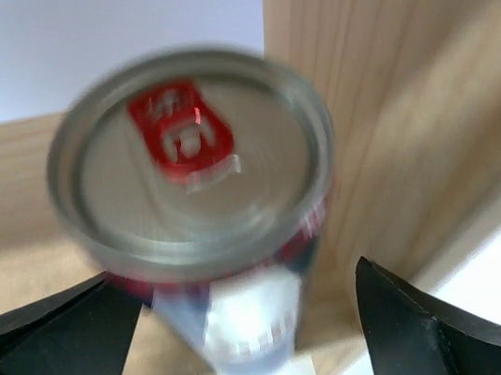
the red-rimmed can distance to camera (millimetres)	72
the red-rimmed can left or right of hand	left
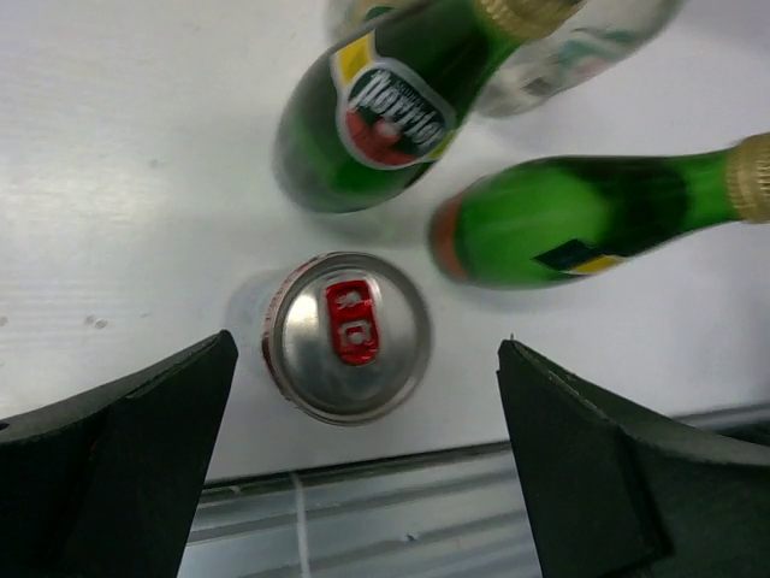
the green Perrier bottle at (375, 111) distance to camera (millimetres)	158
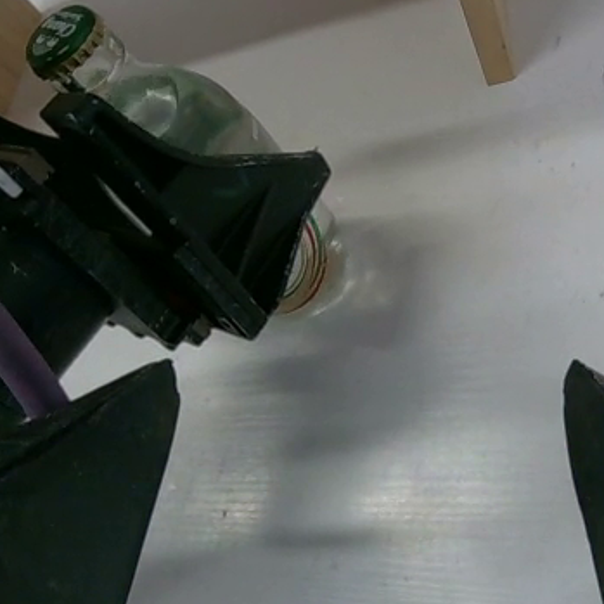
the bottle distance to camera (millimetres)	222
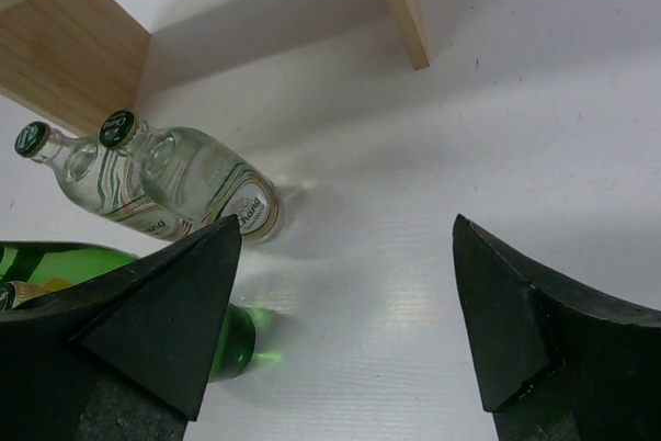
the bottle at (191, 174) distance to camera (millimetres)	294
